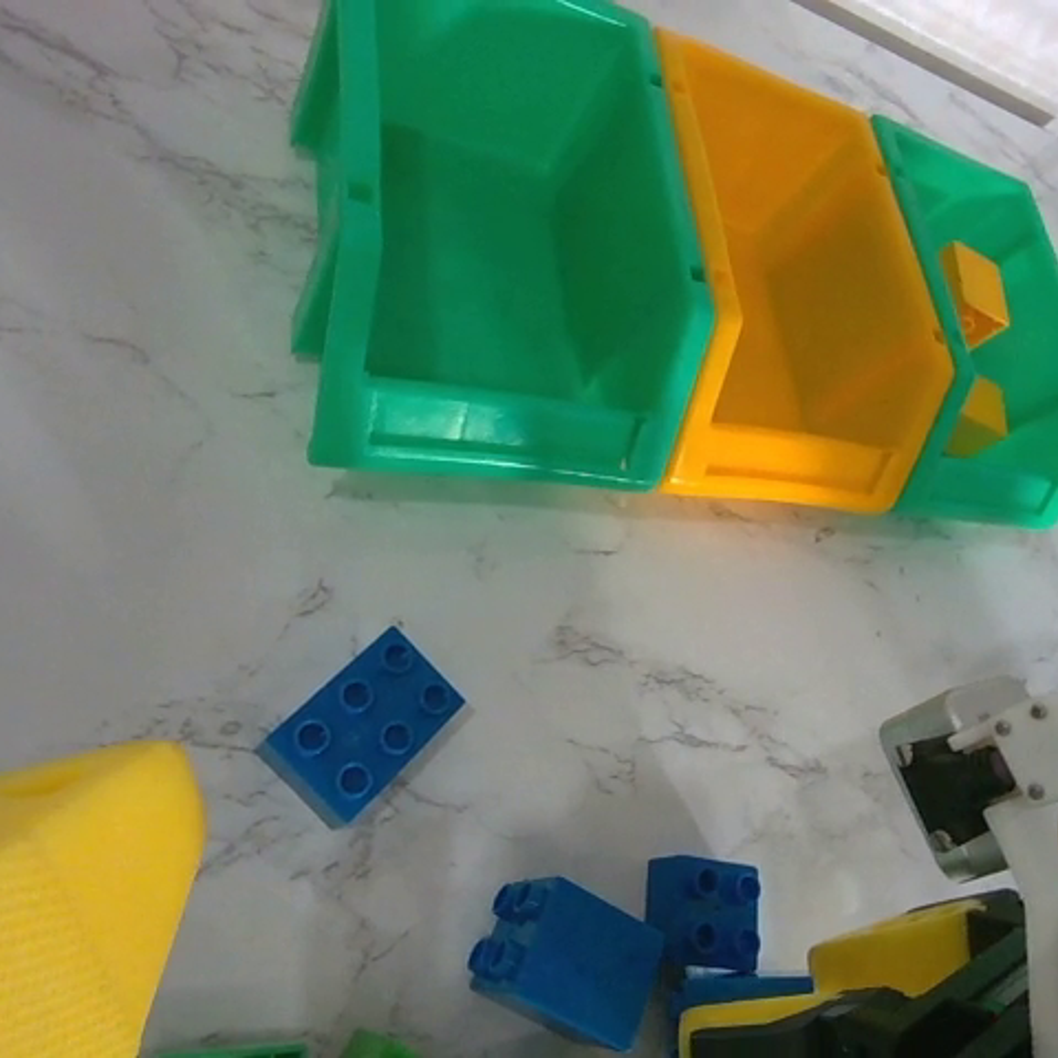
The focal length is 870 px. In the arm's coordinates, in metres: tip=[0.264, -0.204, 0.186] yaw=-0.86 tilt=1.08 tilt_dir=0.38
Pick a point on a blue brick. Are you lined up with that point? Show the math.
Blue brick: pixel (344, 748)
Where the gripper would land if lowered straight down: (288, 887)
Error right in the picture ≈ 0.005 m
Error up in the picture ≈ 0.034 m
Picture right, in the arm's axes = (cos(yaw), sin(yaw)) = (cos(-0.86), sin(-0.86)) = (0.652, -0.758)
Picture up, in the arm's axes = (-sin(yaw), cos(yaw)) = (0.758, 0.652)
Move = error right * picture right + error up * picture up = 0.005 * (0.652, -0.758) + 0.034 * (0.758, 0.652) = (0.029, 0.018) m
New position = tip + move = (0.264, -0.204) + (0.029, 0.018) = (0.293, -0.186) m
Length of the move = sqrt(0.029^2 + 0.018^2) = 0.034 m
Lined up (within 0.02 m)? 0.034 >= 0.02, so no
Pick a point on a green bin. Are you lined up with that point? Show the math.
Green bin: pixel (505, 314)
Where the gripper would land if lowered straight down: (288, 887)
Error right in the picture ≈ 0.043 m
Error up in the picture ≈ 0.212 m
Picture right, in the arm's axes = (cos(yaw), sin(yaw)) = (cos(-0.86), sin(-0.86)) = (0.652, -0.758)
Picture up, in the arm's axes = (-sin(yaw), cos(yaw)) = (0.758, 0.652)
Move = error right * picture right + error up * picture up = 0.043 * (0.652, -0.758) + 0.212 * (0.758, 0.652) = (0.189, 0.106) m
New position = tip + move = (0.264, -0.204) + (0.189, 0.106) = (0.453, -0.098) m
Length of the move = sqrt(0.189^2 + 0.106^2) = 0.217 m
Lined up (within 0.02 m)? 0.217 >= 0.02, so no
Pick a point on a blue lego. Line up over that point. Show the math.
Blue lego: pixel (565, 959)
Where the gripper would land if lowered straight down: (288, 887)
Error right in the picture ≈ 0.068 m
Error up in the picture ≈ -0.016 m
Picture right, in the arm's axes = (cos(yaw), sin(yaw)) = (cos(-0.86), sin(-0.86)) = (0.652, -0.758)
Picture up, in the arm's axes = (-sin(yaw), cos(yaw)) = (0.758, 0.652)
Move = error right * picture right + error up * picture up = 0.068 * (0.652, -0.758) + (-0.016) * (0.758, 0.652) = (0.032, -0.062) m
New position = tip + move = (0.264, -0.204) + (0.032, -0.062) = (0.296, -0.266) m
Length of the move = sqrt(0.032^2 + (-0.062)^2) = 0.070 m
Lined up before the move (within 0.02 m)? 0.070 >= 0.02, so no
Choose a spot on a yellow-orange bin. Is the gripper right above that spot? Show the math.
Yellow-orange bin: pixel (829, 369)
Where the gripper would land if lowered straight down: (288, 887)
Error right in the picture ≈ 0.192 m
Error up in the picture ≈ 0.229 m
Picture right, in the arm's axes = (cos(yaw), sin(yaw)) = (cos(-0.86), sin(-0.86)) = (0.652, -0.758)
Picture up, in the arm's axes = (-sin(yaw), cos(yaw)) = (0.758, 0.652)
Move = error right * picture right + error up * picture up = 0.192 * (0.652, -0.758) + 0.229 * (0.758, 0.652) = (0.299, 0.004) m
New position = tip + move = (0.264, -0.204) + (0.299, 0.004) = (0.563, -0.200) m
Length of the move = sqrt(0.299^2 + 0.004^2) = 0.299 m
Lined up (within 0.02 m)? 0.299 >= 0.02, so no
